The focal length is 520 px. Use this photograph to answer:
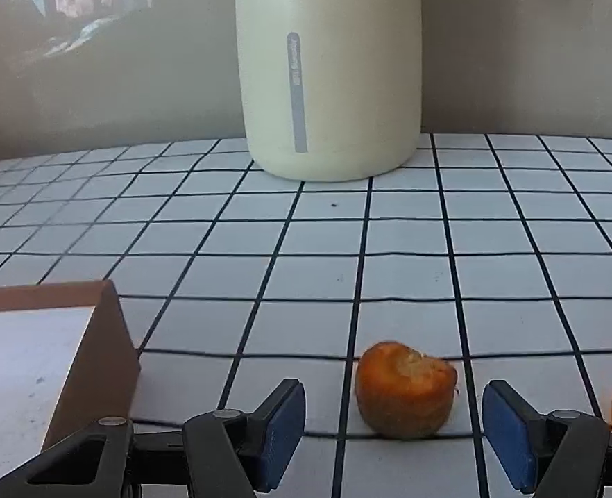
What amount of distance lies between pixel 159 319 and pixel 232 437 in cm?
15.9

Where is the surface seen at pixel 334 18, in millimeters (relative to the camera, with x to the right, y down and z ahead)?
(14, -143, 301)

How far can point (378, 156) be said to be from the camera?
35.0 cm

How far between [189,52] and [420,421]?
1.380 ft

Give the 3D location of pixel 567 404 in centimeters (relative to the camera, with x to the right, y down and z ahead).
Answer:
(9.6, 5.8, 16.9)

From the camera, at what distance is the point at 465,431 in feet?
0.550

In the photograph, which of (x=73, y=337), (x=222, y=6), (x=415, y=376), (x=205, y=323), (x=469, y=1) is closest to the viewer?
(x=415, y=376)

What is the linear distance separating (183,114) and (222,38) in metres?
0.086

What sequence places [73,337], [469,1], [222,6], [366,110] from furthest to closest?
[222,6] > [469,1] > [366,110] > [73,337]

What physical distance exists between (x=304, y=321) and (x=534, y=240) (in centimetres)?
13.8

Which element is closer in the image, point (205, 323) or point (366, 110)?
point (205, 323)

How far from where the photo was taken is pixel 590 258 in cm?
24.9

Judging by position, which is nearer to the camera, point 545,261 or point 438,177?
point 545,261

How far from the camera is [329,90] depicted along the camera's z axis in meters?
0.321

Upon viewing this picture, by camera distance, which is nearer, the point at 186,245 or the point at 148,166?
the point at 186,245

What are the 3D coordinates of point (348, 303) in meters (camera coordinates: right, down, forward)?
(0.020, 0.025, 0.241)

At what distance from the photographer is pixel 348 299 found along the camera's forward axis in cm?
24.2

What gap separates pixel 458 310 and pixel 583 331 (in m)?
0.058

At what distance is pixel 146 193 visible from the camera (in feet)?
1.233

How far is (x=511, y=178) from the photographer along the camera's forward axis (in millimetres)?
342

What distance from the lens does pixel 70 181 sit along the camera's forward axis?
420 millimetres

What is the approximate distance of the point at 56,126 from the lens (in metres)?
0.529

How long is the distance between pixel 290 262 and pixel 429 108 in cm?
25.2
